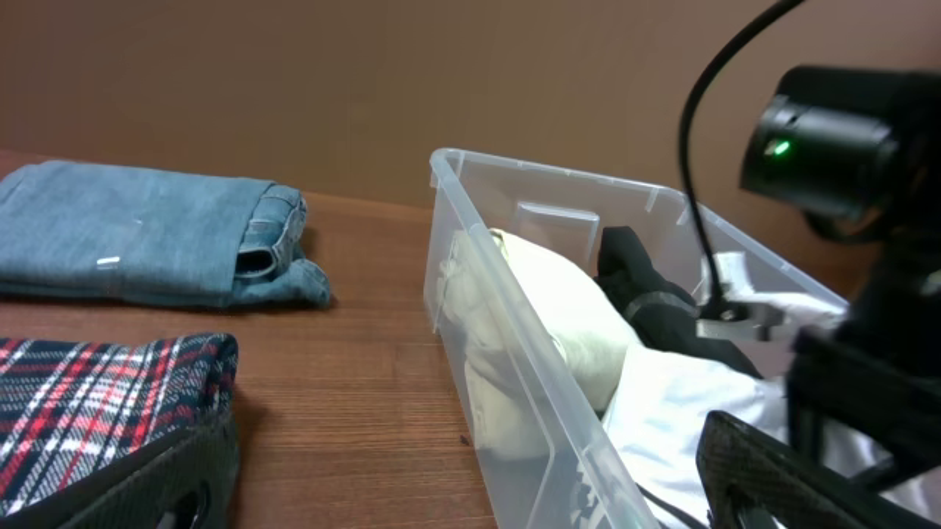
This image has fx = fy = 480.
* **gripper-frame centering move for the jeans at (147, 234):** Left: 24.5 centimeters, then down: 6.4 centimeters
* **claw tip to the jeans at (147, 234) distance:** 36.2 centimeters
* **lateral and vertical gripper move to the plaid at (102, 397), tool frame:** Left: 17.0 centimeters, then down: 7.8 centimeters
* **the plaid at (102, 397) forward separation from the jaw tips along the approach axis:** 9.8 centimeters
